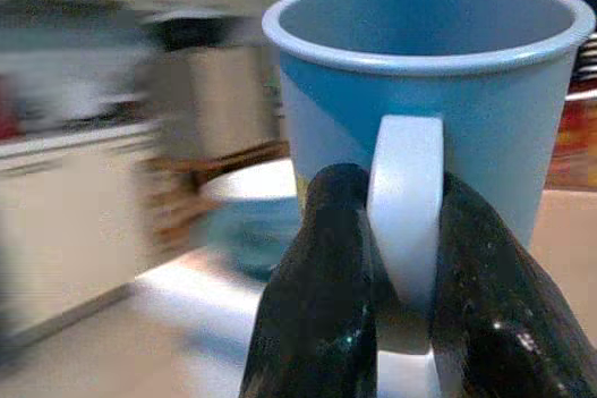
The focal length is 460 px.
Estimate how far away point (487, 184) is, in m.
0.106
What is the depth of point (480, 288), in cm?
6.0
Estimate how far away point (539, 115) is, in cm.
10.2
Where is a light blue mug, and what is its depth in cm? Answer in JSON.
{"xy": [418, 76], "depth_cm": 8.7}
